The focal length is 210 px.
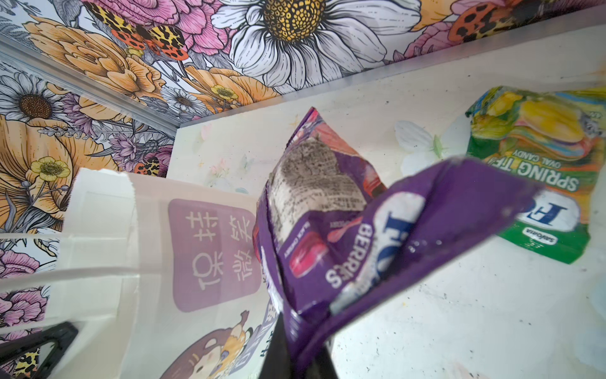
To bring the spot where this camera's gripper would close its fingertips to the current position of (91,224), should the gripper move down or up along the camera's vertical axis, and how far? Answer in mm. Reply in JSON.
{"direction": "up", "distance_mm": 29}

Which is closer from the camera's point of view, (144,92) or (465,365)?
(465,365)

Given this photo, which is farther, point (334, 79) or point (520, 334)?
point (334, 79)

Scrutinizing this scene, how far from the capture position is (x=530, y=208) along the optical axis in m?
0.19

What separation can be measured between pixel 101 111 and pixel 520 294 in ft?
3.15

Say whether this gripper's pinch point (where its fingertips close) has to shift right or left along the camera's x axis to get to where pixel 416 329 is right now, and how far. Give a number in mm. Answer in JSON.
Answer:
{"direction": "right", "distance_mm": 145}

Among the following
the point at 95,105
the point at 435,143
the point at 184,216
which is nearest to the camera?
the point at 184,216

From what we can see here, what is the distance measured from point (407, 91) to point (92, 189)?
0.40 m

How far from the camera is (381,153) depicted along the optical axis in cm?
31.8

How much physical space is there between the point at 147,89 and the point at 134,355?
26.77 inches

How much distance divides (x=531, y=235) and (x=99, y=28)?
702mm

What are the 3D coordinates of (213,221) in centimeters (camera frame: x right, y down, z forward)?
(-6.6, 1.5, 16.6)

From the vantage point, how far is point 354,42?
326 millimetres

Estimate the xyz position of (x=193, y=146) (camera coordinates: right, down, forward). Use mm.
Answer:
(-321, -156, 654)

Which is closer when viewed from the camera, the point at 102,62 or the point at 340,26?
the point at 340,26

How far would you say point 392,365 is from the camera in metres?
0.26

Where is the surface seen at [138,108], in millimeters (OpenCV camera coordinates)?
(-507, -277, 678)

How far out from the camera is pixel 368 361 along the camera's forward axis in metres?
0.28

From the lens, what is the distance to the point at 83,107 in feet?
1.95

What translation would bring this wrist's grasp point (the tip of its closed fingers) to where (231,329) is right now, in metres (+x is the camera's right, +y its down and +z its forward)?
(-0.049, 0.042, 0.068)

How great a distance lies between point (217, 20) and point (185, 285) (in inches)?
14.79

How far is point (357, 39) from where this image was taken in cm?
32.1

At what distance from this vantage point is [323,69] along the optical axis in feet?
1.29

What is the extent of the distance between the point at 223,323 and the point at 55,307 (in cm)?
17.6

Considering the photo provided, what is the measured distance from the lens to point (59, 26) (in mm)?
409

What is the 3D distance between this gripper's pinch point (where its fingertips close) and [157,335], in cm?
8.1

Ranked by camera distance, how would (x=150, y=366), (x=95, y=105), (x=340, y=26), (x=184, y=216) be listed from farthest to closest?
(x=95, y=105) → (x=340, y=26) → (x=184, y=216) → (x=150, y=366)
